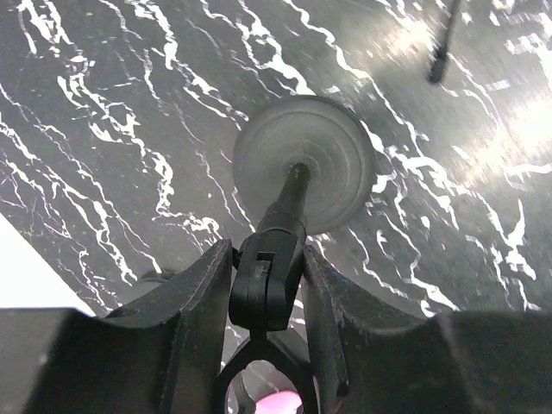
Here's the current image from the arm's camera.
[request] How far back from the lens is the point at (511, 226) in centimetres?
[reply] 25.3
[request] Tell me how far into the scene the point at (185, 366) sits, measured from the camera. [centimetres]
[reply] 6.9
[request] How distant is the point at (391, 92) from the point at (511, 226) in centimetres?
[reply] 13.6
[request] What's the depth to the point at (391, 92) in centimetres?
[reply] 24.6
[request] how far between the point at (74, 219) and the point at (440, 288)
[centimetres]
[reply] 39.8
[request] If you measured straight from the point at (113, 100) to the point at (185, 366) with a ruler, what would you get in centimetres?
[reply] 31.7
